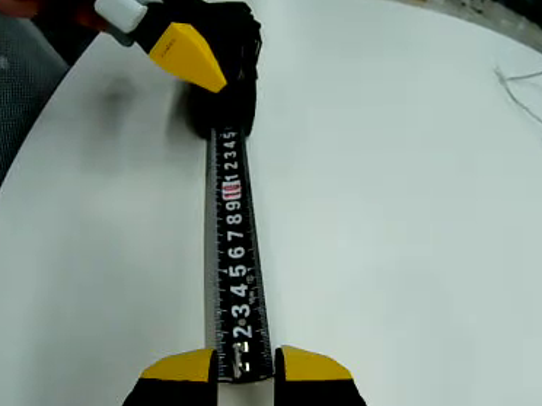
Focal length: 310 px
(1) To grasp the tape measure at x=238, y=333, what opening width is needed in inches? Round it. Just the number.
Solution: 1
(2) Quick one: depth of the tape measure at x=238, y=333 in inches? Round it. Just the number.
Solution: 5
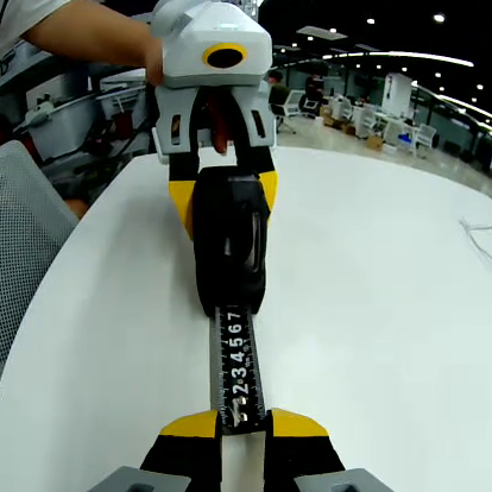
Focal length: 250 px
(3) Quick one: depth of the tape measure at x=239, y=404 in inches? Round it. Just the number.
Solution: 5
